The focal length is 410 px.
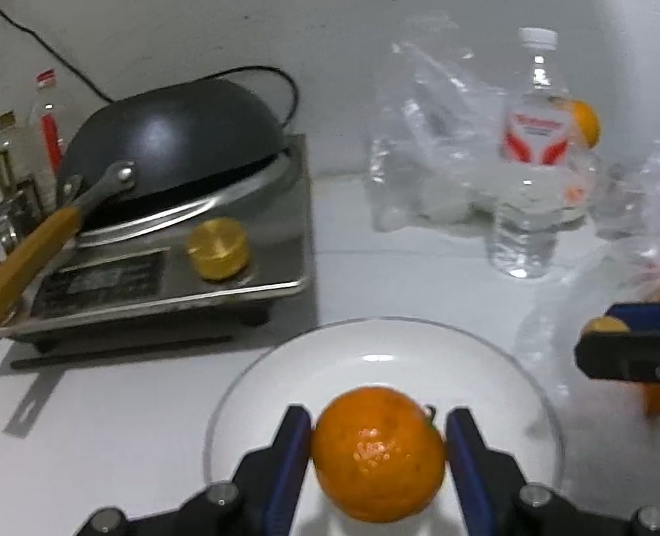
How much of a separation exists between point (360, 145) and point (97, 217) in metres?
0.442

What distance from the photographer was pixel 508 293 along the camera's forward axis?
326mm

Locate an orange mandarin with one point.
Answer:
(378, 452)

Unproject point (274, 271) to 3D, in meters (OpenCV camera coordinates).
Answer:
(-0.036, 0.002, 0.259)

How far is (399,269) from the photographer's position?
0.378 m

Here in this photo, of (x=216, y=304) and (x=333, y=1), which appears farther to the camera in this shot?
(x=333, y=1)

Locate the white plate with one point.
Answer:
(260, 392)

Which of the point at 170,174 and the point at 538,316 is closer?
the point at 538,316

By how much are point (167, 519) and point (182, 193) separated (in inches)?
12.58

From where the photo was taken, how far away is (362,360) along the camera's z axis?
24.8 centimetres

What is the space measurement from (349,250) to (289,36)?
386 millimetres

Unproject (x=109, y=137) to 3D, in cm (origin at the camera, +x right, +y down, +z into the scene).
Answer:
(-22.6, -13.8, 35.2)

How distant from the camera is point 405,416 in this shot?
0.108 metres

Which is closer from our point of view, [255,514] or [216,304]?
[255,514]

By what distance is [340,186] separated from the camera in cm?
60.8

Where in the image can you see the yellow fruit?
(606, 325)

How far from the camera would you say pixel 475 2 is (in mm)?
520

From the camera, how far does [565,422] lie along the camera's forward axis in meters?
0.190

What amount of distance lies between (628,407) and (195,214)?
1.174 feet

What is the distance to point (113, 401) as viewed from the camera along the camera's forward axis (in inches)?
10.16
